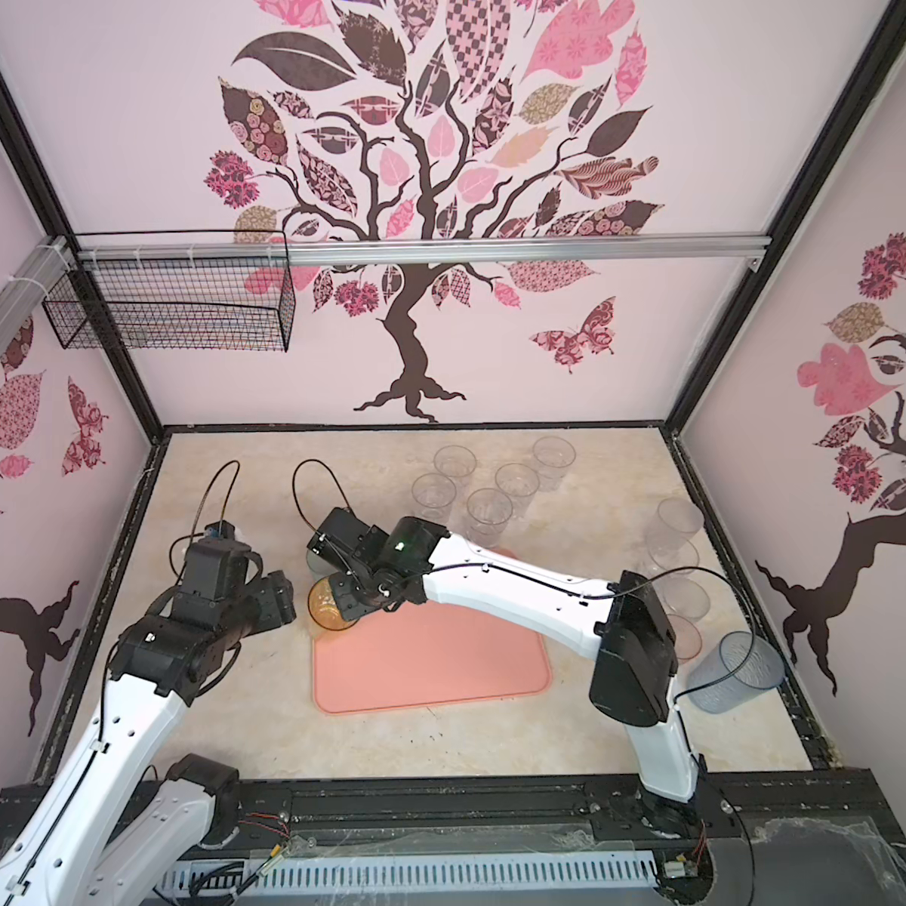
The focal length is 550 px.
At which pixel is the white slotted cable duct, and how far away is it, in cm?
(611, 866), 72.4 cm
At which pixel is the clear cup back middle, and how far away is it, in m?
(519, 482), 1.091 m
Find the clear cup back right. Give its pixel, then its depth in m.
(552, 454), 1.127 m
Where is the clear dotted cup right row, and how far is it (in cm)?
(682, 515), 100.7 cm
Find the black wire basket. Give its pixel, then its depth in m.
(117, 290), 0.958 m
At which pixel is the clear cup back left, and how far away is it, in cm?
(453, 463), 112.9 cm
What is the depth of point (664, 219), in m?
0.931
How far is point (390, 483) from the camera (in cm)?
113.3
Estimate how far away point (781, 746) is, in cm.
82.1
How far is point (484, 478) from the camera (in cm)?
113.7
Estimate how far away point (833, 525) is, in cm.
83.0
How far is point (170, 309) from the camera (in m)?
1.231
